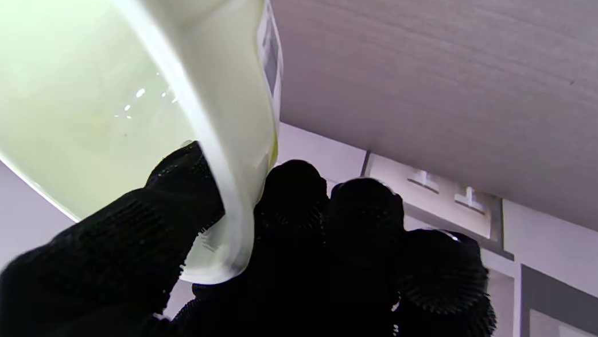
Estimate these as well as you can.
Of point (373, 97) and point (525, 39), the one with the larger depth is point (373, 97).
Point (395, 51) and point (589, 172) are 8.5 inches apart.
Weighing point (395, 51) against point (437, 2) for camera distance, the nearer is point (437, 2).
Looking at point (369, 72) and point (278, 6), the camera sits closer to point (278, 6).
From the viewpoint of this photo, point (589, 172) is 11.7 inches away.
